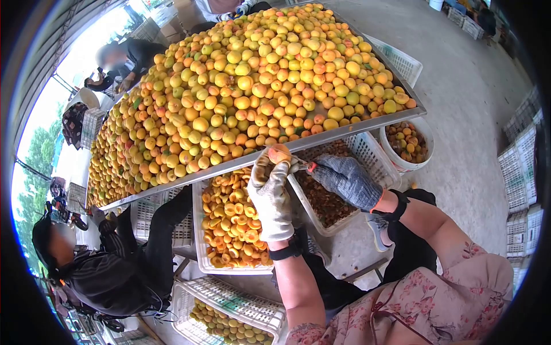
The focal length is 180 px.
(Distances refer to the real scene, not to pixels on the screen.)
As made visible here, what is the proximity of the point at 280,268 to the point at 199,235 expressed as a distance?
19.47 inches

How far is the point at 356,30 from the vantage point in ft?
1.849

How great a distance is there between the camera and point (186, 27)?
5.331ft

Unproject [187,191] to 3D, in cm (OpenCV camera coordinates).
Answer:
(-48.3, 14.3, 83.7)

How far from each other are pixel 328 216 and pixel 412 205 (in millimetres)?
526

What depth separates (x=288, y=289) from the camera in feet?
0.906

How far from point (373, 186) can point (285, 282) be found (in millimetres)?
236

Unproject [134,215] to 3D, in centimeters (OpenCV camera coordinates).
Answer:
(-87.8, 31.0, 77.0)

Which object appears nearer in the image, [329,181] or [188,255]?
[329,181]

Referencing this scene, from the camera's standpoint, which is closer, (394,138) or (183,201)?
(394,138)

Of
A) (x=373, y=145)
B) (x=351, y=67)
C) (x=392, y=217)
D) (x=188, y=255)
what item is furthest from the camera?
(x=188, y=255)

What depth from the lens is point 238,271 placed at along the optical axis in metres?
0.541

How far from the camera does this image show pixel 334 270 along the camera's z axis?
0.693 m

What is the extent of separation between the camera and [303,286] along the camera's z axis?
27.2 centimetres

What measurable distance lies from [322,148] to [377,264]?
647 millimetres

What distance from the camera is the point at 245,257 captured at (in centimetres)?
60.3

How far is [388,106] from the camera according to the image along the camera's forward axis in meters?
0.419

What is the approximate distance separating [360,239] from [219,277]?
2.487 ft

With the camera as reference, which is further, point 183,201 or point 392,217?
point 183,201

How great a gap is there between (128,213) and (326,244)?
1132mm

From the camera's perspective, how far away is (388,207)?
0.247 metres

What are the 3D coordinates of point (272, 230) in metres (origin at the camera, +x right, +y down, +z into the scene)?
(-0.011, 0.110, 0.281)

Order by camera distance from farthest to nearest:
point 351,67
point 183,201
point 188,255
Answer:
1. point 188,255
2. point 183,201
3. point 351,67
